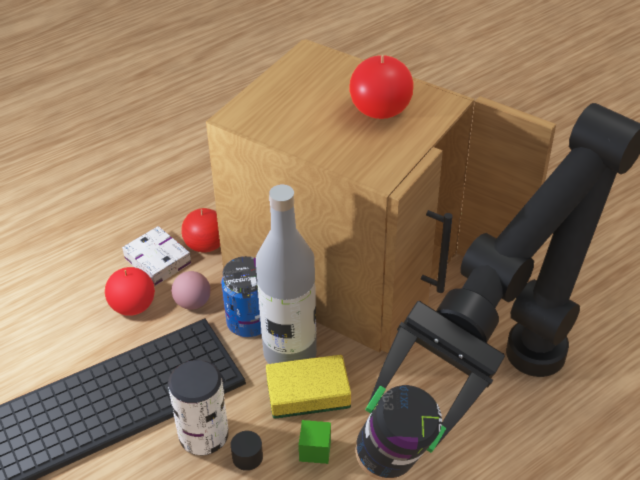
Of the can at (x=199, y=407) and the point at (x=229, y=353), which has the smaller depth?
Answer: That's the can at (x=199, y=407).
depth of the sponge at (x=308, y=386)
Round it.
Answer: I'd say 132 cm.
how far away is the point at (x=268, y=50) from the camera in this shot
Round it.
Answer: It's roughly 195 cm from the lens.
